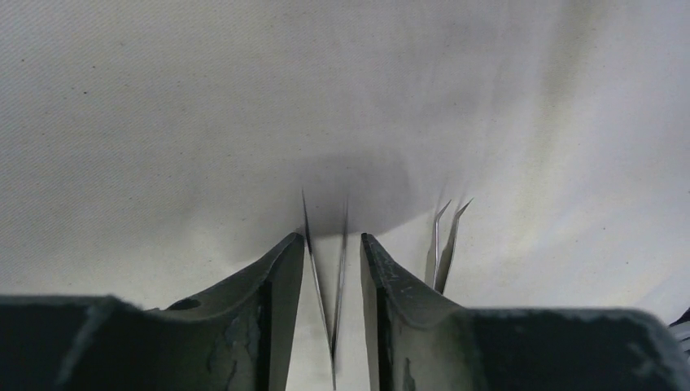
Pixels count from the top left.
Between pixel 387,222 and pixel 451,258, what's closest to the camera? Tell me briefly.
Between pixel 387,222 and pixel 451,258, the lens is nearest to pixel 387,222.

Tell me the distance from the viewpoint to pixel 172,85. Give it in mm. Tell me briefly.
The distance between the lens and pixel 172,85 is 104 millimeters.

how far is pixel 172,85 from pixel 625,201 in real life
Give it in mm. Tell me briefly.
Pixel 172,85 lies at a distance from pixel 625,201 of about 240 millimeters.

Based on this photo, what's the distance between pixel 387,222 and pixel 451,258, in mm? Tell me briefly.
The real-world distance between pixel 387,222 and pixel 451,258 is approximately 48 millimeters.

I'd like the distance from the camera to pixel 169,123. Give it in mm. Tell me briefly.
Along the camera's viewing axis, pixel 169,123 is 109 millimeters out.

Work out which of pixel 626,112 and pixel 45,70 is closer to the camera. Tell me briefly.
Weighing pixel 626,112 against pixel 45,70 for camera distance, the nearer is pixel 45,70.

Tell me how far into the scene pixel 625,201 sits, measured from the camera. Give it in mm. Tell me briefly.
The camera sees pixel 625,201 at a depth of 203 millimeters.

